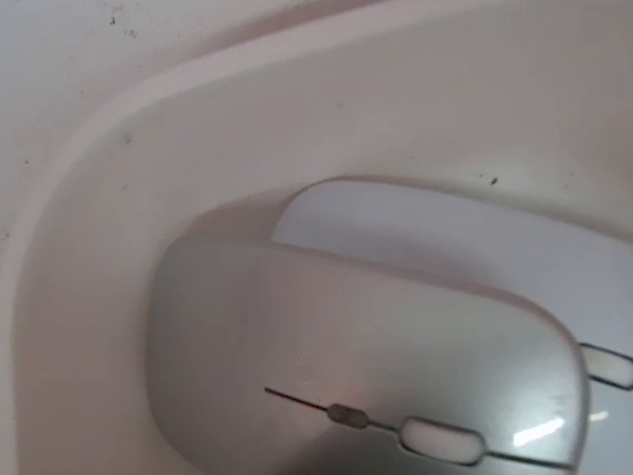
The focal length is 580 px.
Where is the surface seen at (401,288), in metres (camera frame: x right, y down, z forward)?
(0.016, 0.010, 0.117)

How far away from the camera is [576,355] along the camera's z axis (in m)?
0.108

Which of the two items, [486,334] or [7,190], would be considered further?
[7,190]

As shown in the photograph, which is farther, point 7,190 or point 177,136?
point 7,190

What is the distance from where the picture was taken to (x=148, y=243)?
0.500 ft

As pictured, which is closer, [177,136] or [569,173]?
[177,136]

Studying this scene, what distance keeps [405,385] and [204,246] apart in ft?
0.204

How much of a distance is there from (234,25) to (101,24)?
0.162 ft

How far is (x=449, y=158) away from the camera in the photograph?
158 mm

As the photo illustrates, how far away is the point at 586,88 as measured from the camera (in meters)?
0.129

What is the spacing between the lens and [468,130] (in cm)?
14.8

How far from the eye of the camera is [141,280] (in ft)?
0.515

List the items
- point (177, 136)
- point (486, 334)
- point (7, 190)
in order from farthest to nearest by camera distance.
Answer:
1. point (7, 190)
2. point (177, 136)
3. point (486, 334)

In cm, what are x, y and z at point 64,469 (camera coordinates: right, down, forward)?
(-5.8, 5.0, 12.4)

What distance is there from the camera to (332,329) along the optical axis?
0.119 m

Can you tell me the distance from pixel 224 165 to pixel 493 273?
0.068 meters

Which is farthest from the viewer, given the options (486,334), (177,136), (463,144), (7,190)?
(7,190)

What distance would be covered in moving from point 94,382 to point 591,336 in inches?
4.63

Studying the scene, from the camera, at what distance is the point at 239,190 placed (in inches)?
6.11

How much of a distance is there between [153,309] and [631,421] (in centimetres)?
11.7

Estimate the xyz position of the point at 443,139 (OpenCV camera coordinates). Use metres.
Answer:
(0.030, -0.021, 0.150)

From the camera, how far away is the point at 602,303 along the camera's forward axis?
0.436 ft

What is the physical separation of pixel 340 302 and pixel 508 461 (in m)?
0.042
